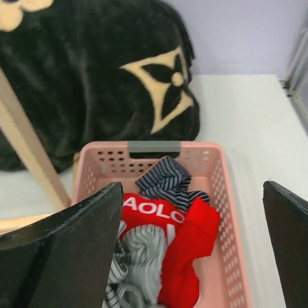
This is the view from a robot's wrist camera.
**In the direction the fingers point, how far is the pink basket near 224,192 ahead of the jaws? Round it. Say it as you would aloud.**
thirteen centimetres

**How far does the pink basket near 224,192 sit to either side of the jaws? Round it. Say it as you would aloud.**
four centimetres to the right

